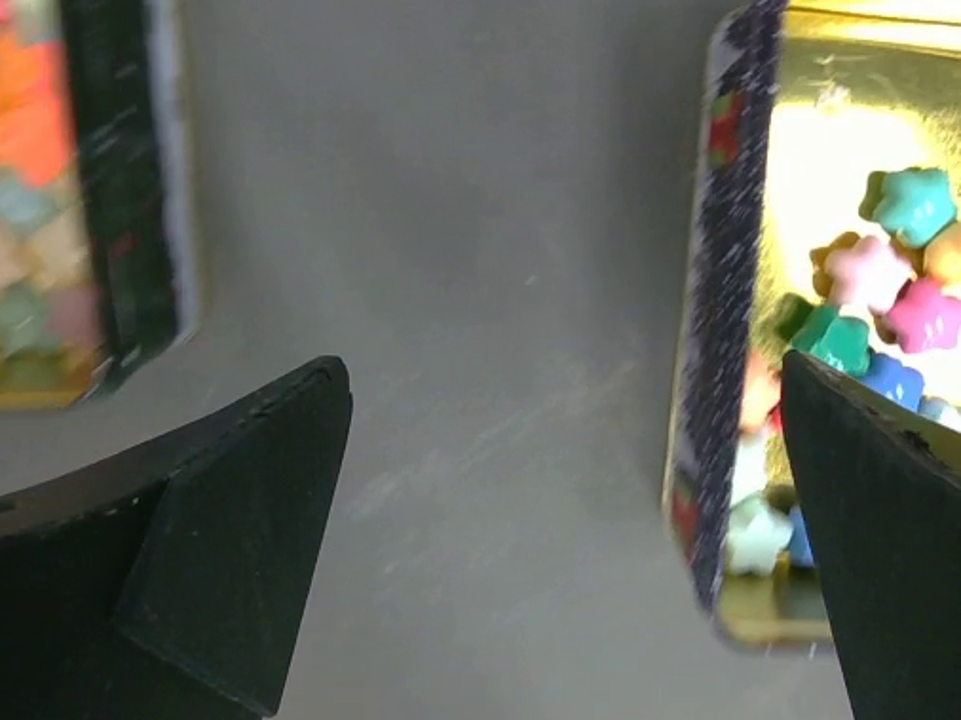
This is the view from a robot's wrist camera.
How far is the candy tin at pixel (861, 73) from the end effector fingertips? I need it in centimetres. A rough figure will do.
=> 14 cm.
Report fingertip-to-gold-lined tin at pixel (899, 69) range. I need it in centimetres. A rough figure will do.
=> 14 cm.
